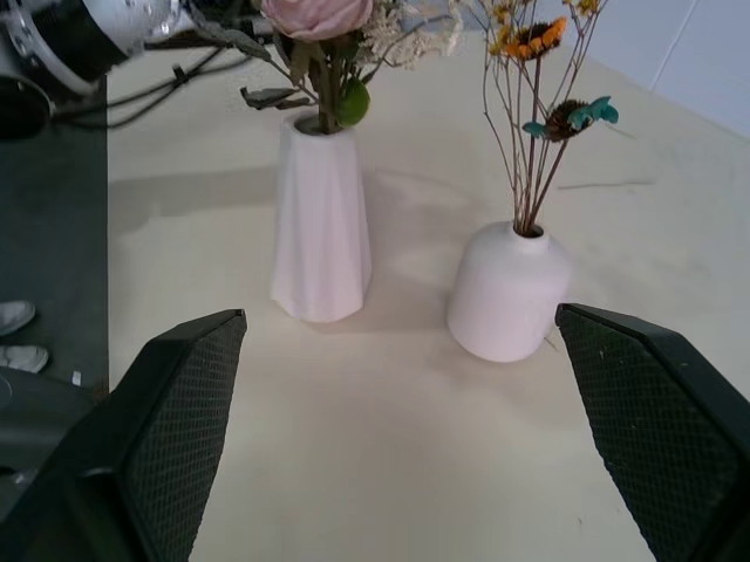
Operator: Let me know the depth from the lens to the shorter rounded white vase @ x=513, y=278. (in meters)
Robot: 0.306 meters
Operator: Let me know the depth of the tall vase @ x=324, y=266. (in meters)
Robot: 0.327 meters
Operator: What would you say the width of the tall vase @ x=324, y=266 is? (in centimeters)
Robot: 6.1 centimeters
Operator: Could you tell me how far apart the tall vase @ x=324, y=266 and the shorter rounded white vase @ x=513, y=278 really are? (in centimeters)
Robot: 13.1 centimeters
